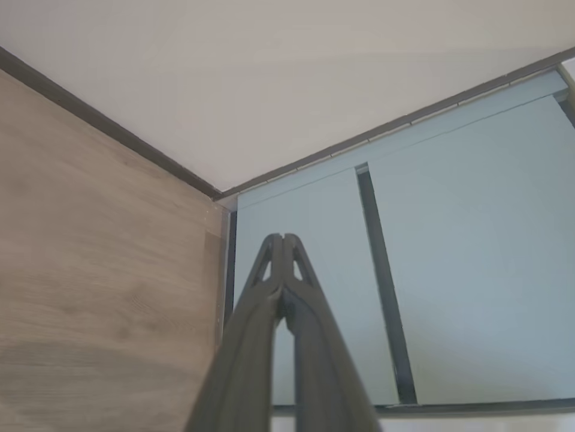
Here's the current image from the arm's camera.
Is point column 409, row 171 set back farther from the camera than point column 550, row 312? (Y/N)
=> Y
So how far away from us is point column 470, row 353 in this picture, in cm?
=> 44.3 centimetres
Estimate the distance between the camera and point column 516, row 48. In cm, please.
=> 50.1 centimetres
camera distance: point column 455, row 278 less than point column 214, row 199? (Y/N)
=> Y
